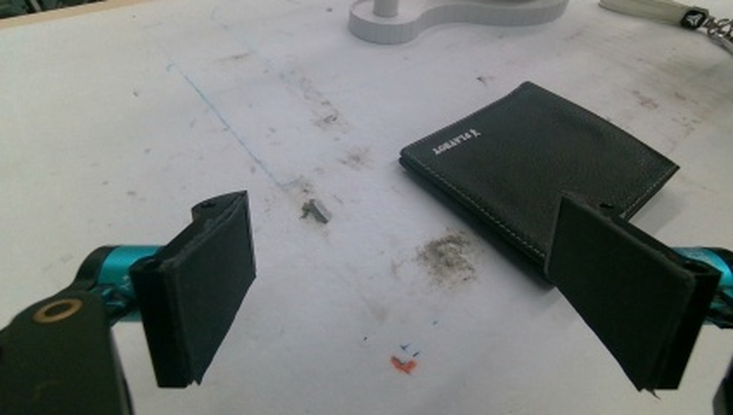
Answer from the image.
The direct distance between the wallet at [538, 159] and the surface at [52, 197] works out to 0.240 m.
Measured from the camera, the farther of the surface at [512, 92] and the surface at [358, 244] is the surface at [512, 92].
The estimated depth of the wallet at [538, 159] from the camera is 0.194 m.
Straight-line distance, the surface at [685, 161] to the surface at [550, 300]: 0.147 m.
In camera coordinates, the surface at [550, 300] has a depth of 0.158 m.
